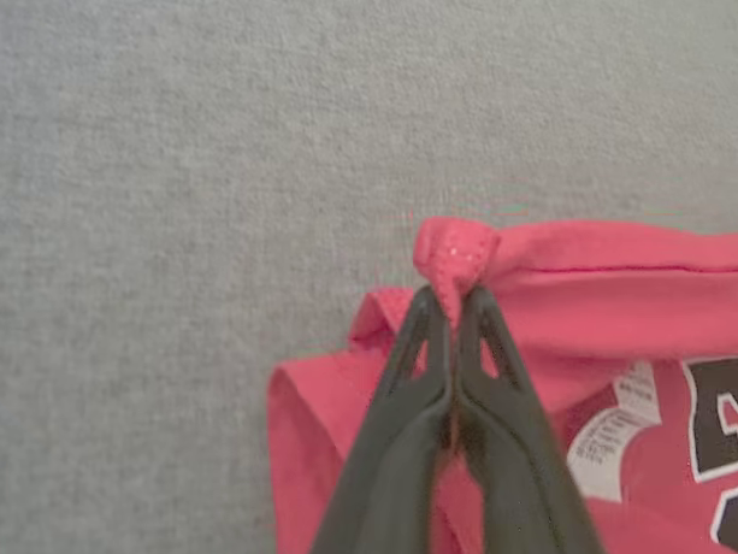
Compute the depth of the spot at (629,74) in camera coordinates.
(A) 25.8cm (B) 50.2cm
(A)
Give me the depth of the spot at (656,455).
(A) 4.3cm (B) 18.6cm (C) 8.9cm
(B)
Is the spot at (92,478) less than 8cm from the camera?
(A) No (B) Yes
(A)
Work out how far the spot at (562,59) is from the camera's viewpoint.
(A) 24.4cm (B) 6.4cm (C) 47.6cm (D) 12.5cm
(A)
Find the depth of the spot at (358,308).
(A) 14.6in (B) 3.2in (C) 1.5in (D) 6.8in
(D)
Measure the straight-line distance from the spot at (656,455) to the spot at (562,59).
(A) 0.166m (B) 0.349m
(A)
